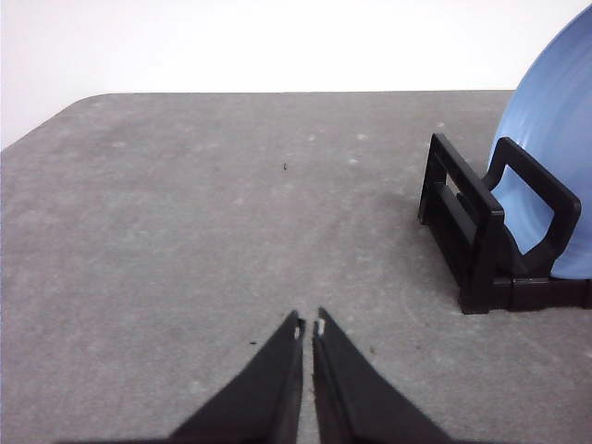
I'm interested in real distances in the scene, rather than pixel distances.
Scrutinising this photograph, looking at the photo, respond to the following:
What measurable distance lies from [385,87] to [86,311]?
0.56 metres

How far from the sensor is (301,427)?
0.702ft

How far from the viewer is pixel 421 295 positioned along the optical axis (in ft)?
0.97

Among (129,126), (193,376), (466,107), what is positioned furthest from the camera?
(466,107)

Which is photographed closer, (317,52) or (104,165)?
(104,165)

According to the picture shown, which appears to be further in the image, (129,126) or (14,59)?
(14,59)

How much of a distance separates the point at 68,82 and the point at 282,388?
0.78 metres

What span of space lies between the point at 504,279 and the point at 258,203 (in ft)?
0.73

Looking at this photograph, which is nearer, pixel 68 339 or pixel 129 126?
pixel 68 339

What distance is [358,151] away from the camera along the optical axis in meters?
0.50

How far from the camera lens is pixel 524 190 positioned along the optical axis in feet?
1.14

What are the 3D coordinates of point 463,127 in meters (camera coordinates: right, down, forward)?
(0.205, -0.124, 0.556)

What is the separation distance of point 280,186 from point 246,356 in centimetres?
21.4

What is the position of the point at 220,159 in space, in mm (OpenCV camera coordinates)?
(-101, -72, 487)

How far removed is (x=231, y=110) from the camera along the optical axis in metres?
0.63

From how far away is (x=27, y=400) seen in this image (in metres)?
0.23

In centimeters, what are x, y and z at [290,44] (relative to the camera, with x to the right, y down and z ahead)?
(-2.7, -27.7, 66.2)

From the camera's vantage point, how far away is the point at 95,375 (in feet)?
0.80

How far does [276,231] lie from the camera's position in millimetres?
362

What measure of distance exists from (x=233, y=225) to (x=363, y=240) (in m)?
0.12

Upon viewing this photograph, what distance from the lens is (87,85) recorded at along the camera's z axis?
704 millimetres

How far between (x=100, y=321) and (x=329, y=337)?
227 mm

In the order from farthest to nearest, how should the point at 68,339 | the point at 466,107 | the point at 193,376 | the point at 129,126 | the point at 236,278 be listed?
the point at 466,107, the point at 129,126, the point at 236,278, the point at 68,339, the point at 193,376
